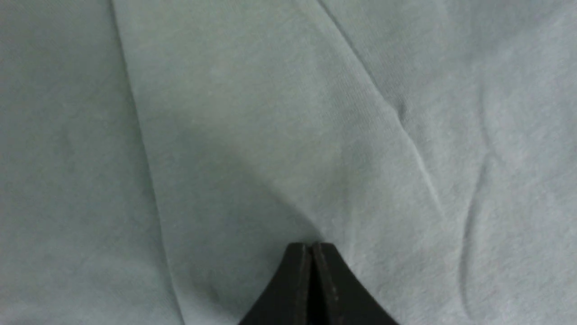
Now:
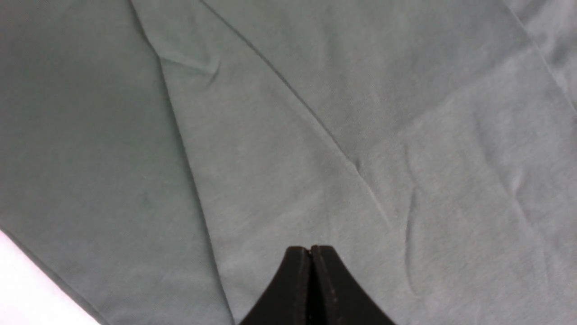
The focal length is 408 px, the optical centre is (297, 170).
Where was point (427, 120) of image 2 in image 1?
[520, 47]
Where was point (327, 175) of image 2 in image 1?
[351, 124]
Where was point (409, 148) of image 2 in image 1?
[485, 91]
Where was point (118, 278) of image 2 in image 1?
[17, 257]
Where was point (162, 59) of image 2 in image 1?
out of view
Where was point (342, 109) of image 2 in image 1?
[385, 18]
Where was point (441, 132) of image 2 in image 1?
[540, 70]
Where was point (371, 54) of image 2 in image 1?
out of view
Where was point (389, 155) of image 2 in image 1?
[452, 99]
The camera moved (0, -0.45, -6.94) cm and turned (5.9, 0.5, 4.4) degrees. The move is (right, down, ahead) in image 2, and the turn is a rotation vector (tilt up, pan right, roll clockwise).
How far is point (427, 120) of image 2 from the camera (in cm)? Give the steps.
Match in image 1: (520, 47)
Lens distortion: small
Corrected for the turn = (520, 47) rotated by (-5.9, -0.5, -4.4) degrees = (501, 76)
Shift in x = 501 − 427 = 74 px
Pixels from centre = 501 − 297 = 204 px
Depth = (focal length × move right − pixels from centre × move ahead) ÷ shift = (408 × 0 − 204 × (-6.94)) ÷ 74 = (0 − (-1415.76)) ÷ 74 = 1415.76 ÷ 74 = 19.1 cm
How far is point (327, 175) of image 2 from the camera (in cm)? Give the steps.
Match in image 1: (351, 124)
Lens distortion: small
Corrected for the turn = (351, 124) rotated by (-5.9, -0.5, -4.4) degrees = (345, 162)
Shift in x = 345 − 327 = 18 px
Pixels from centre = 345 − 297 = 48 px
Depth = (focal length × move right − pixels from centre × move ahead) ÷ shift = (408 × 0 − 48 × (-6.94)) ÷ 18 = (0 − (-333.12)) ÷ 18 = 333.12 ÷ 18 = 18.5 cm
